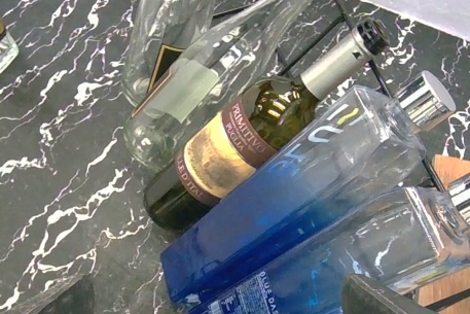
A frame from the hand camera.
What is the distance that the fingertips are from the brown-label bottle @ [239, 146]?
Answer: About 0.269 m
